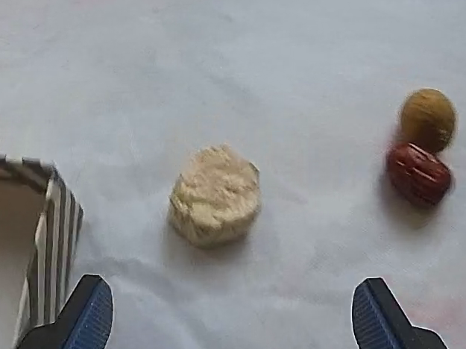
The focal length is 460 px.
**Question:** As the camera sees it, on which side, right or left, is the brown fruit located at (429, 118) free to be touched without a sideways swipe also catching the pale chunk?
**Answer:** right

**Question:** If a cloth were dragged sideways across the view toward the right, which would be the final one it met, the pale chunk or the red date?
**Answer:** the red date

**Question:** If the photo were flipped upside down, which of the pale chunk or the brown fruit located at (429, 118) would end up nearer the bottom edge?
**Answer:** the brown fruit

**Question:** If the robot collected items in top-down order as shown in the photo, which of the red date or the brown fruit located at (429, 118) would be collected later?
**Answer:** the red date

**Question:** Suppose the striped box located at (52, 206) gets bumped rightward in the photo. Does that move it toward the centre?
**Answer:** yes

